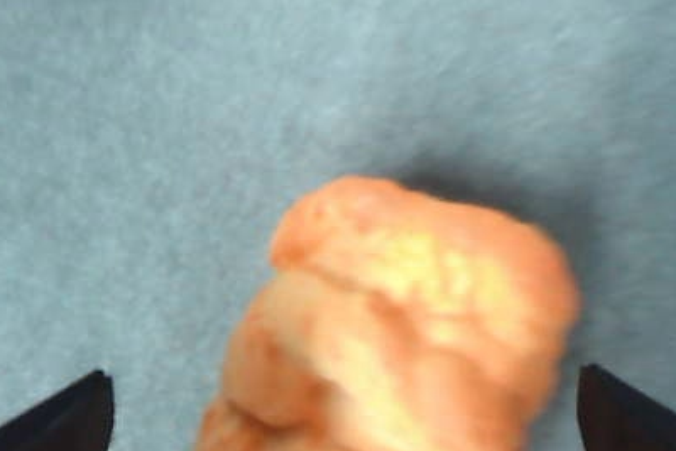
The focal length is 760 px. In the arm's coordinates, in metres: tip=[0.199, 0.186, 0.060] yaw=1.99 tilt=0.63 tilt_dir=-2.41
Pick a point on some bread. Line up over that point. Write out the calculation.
Bread: pixel (382, 399)
Going straight down, the gripper lands at: (350, 393)
Offset right in the image ≈ 0.006 m
Offset up in the image ≈ -0.002 m
Image right, in the arm's axes = (cos(yaw), sin(yaw)) = (cos(1.99), sin(1.99)) = (-0.407, 0.913)
Image up, in the arm's axes = (-sin(yaw), cos(yaw)) = (-0.913, -0.407)
Move = offset right · image right + offset up · image up = 0.006 · (-0.407, 0.913) + (-0.002) · (-0.913, -0.407) = (-0.001, 0.006) m
New position = tip + move = (0.199, 0.186) + (-0.001, 0.006) = (0.198, 0.192) m
Length of the move = √((-0.001)² + 0.006²) = 0.006 m
Lined up before the move (within 0.02 m)? 0.006 < 0.02, so yes
